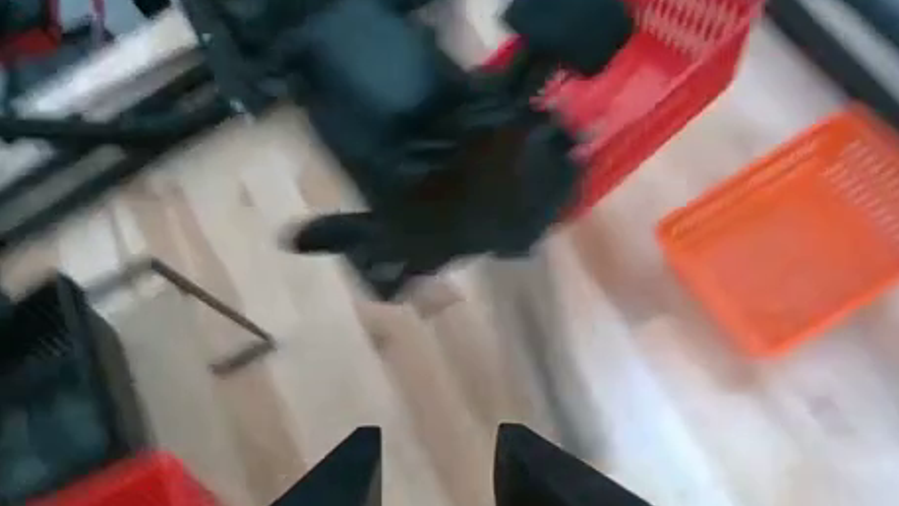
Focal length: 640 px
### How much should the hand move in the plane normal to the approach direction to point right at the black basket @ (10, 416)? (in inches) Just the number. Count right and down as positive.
-9.2, 4.8

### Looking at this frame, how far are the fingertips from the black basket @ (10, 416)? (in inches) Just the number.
14.2

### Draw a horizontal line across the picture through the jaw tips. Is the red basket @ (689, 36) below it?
no

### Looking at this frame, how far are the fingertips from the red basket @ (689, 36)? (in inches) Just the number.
15.6

